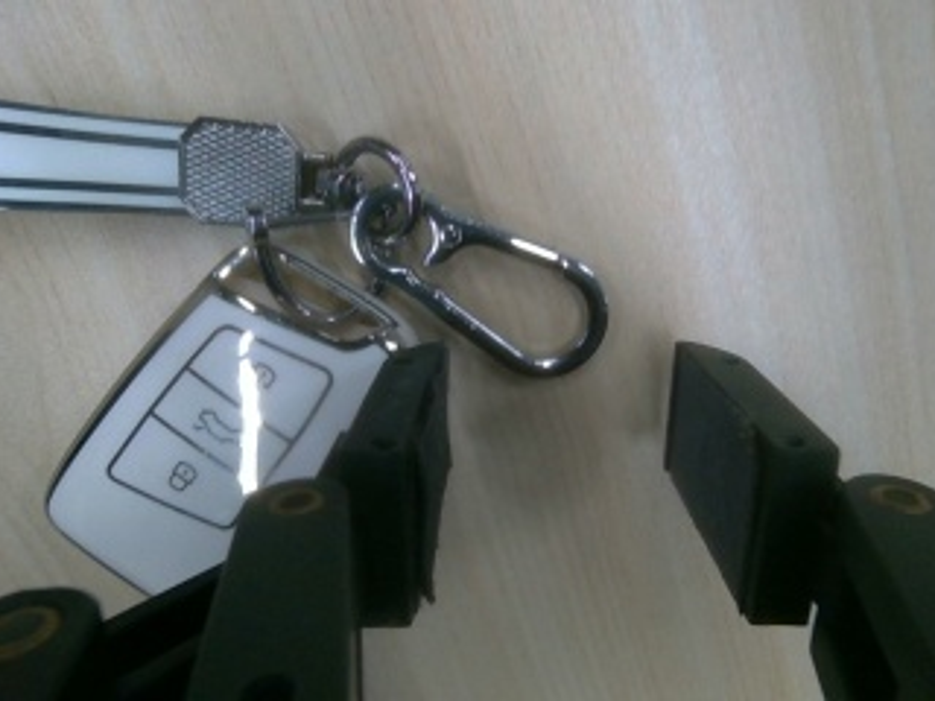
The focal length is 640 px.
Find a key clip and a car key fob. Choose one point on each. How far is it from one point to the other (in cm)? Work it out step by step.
Key clip: pixel (457, 232), depth ~ 11.2 cm
Car key fob: pixel (226, 416), depth ~ 11.7 cm
Difference in the image plane ~ 5.4 cm
Depth difference = 11.7 - 11.2 = 0.5 cm
Straight-line distance = sqrt(difference in the image plane**2 + depth difference**2) = sqrt(5.4**2 + 0.5**2) = 5.4 cm
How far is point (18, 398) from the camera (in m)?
0.123
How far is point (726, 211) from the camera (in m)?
0.112
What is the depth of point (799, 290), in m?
0.116
